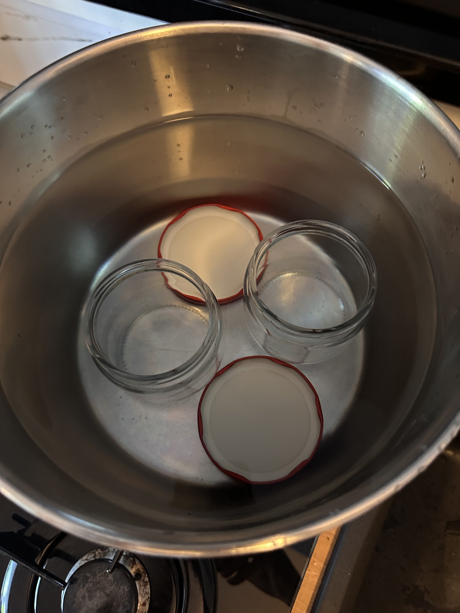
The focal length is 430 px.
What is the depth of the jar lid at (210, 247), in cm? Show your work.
Endpoints: (159, 239), (262, 238)
Actual size ≈ 7.9 cm
Size in pixels = √((262 - 159)² + (239 - 238)²) = 103 px
Distance = focal length · actual size / size in pixels = 430 · 7.9 / 103 = 33.0 cm
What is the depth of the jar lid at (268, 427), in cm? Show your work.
Endpoints: (260, 356), (260, 483)
Actual size ≈ 8.9 cm
Size in pixels = 483 - 356 = 127 px
Distance = focal length · actual size / size in pixels = 430 · 8.9 / 127 = 30.1 cm
